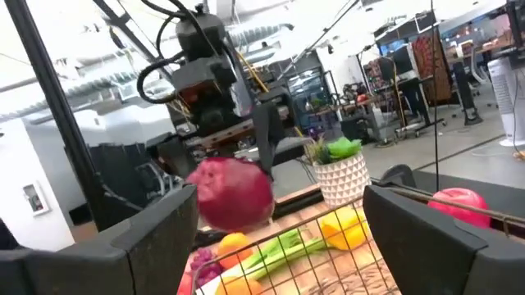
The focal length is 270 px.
**Question:** Is the statement 'the apple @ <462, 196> is to the right of the gripper, as the camera sees it' false or true?
**Answer:** True.

**Question:** If a line-scan sensor read this frame column by column starting from the left edge, which would it capture first, the apple or the yellow fruit @ <347, 216>?
**Answer:** The yellow fruit.

